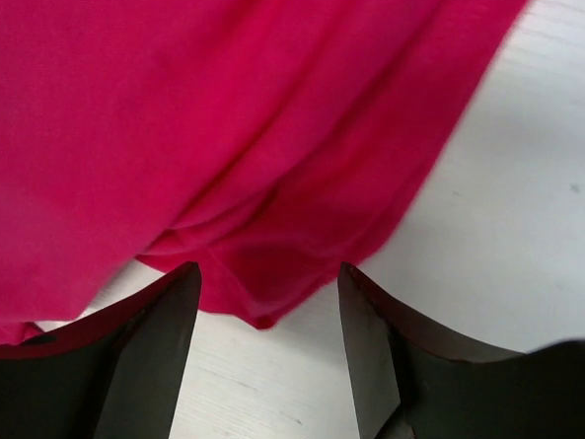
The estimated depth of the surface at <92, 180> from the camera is 18.7 centimetres.
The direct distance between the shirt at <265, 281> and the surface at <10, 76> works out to 15.2 centimetres.
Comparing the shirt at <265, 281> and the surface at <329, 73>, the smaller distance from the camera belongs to the surface at <329, 73>.
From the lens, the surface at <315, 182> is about 16.9 centimetres away.
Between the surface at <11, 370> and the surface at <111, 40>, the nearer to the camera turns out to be the surface at <11, 370>.
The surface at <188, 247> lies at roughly 18.6 centimetres from the camera.
